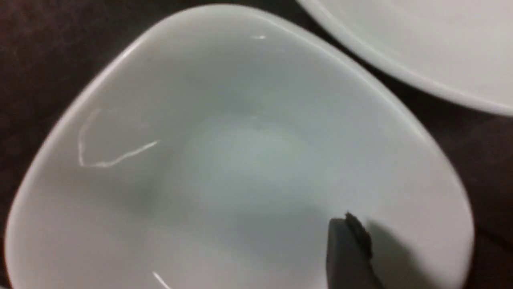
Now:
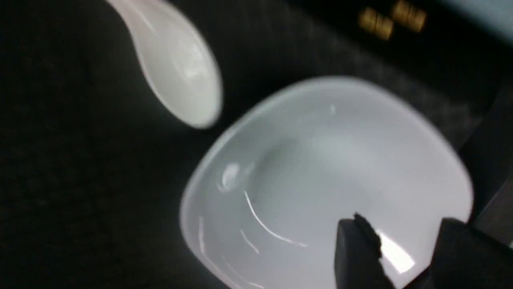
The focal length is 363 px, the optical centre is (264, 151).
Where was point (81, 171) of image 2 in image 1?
out of view
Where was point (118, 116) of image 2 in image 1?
out of view
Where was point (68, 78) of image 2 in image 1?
out of view
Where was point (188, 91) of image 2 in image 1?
out of view
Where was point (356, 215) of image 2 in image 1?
on the gripper
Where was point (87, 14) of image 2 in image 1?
out of view
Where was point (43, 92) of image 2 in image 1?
out of view
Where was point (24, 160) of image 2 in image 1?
out of view
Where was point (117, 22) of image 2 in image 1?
out of view
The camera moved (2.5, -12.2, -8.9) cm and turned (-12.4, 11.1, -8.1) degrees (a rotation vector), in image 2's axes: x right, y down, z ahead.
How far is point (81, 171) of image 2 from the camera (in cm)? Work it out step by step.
In image 1: out of view, so can't triangulate
Estimated depth ≈ 18.9 cm
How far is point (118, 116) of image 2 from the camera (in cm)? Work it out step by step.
In image 1: out of view, so can't triangulate
Estimated depth ≈ 18.4 cm
